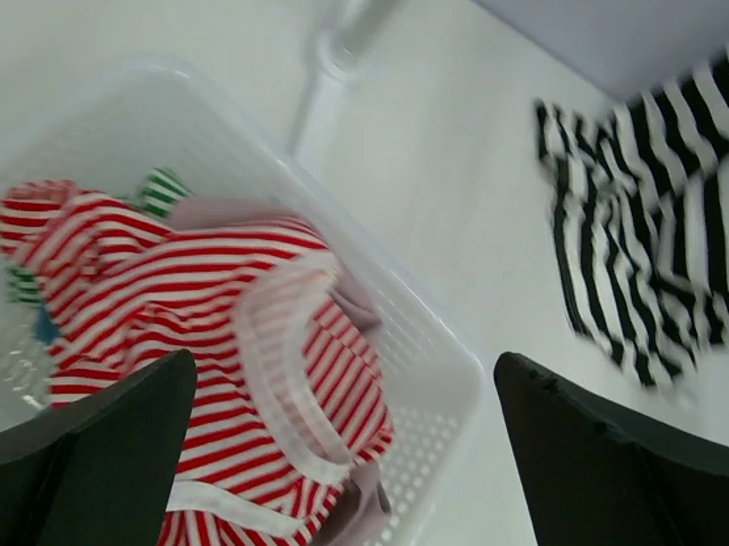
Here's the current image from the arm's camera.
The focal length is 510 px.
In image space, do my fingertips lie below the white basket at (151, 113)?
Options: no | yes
yes
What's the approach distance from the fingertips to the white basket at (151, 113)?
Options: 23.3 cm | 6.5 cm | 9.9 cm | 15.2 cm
23.3 cm
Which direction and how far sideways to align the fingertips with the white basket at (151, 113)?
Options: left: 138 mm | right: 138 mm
left: 138 mm
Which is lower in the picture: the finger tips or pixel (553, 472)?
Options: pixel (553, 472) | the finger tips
pixel (553, 472)
